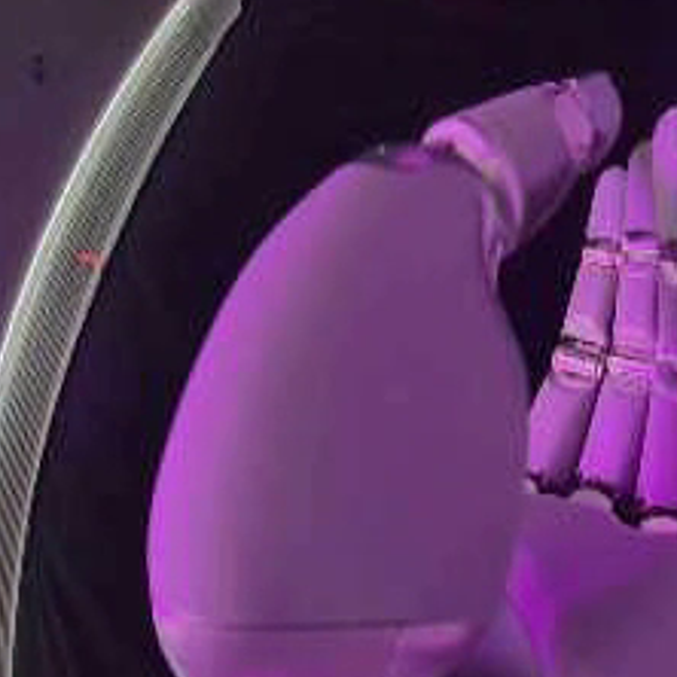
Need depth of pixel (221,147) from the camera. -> around 112.0 cm
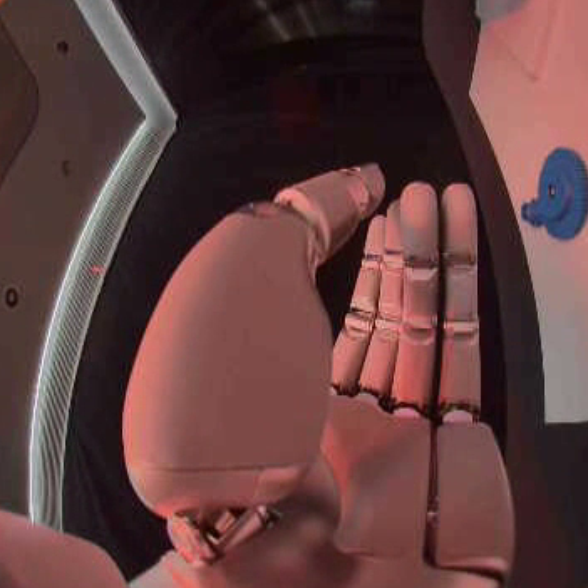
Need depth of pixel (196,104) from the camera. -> around 121.5 cm
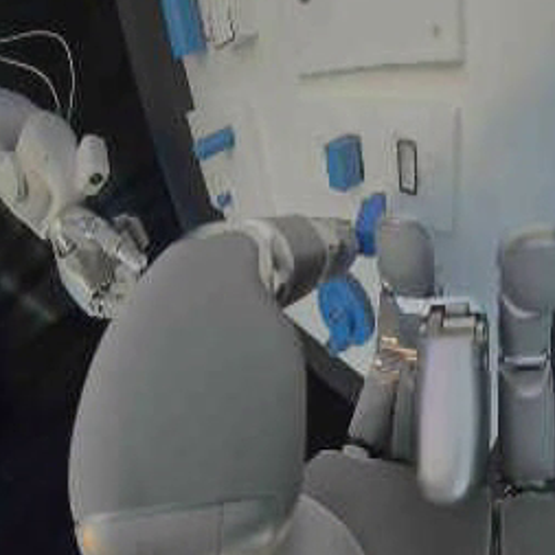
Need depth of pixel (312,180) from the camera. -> around 21.6 cm
